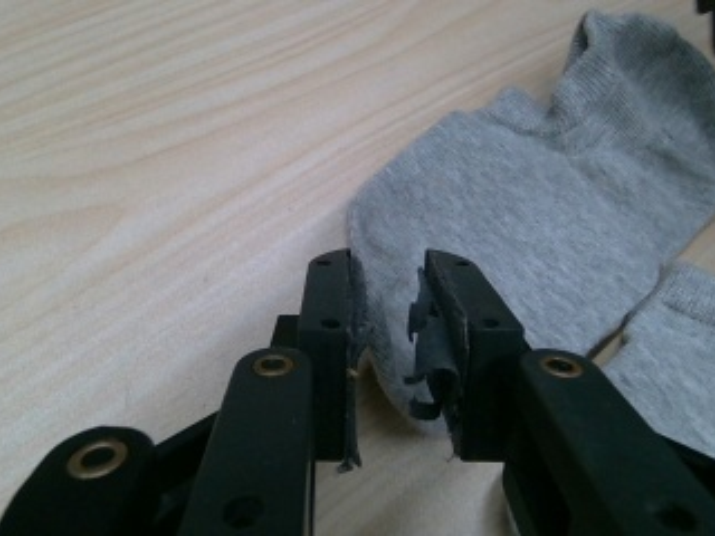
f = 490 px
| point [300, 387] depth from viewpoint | 6.6 cm |
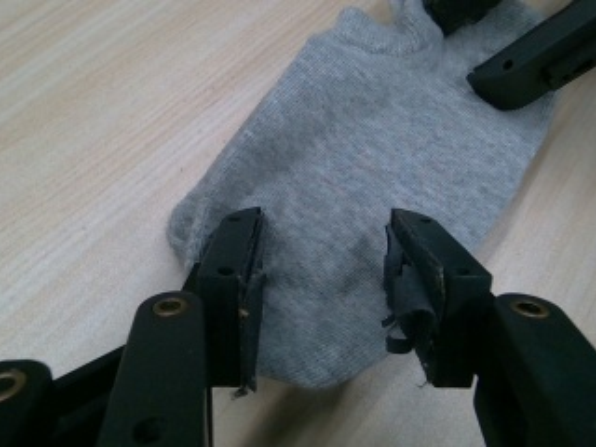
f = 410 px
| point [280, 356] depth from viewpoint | 9.2 cm |
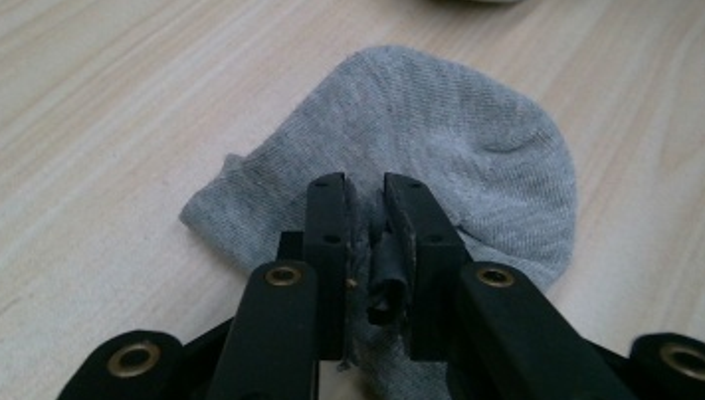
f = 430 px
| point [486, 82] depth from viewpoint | 11.2 cm |
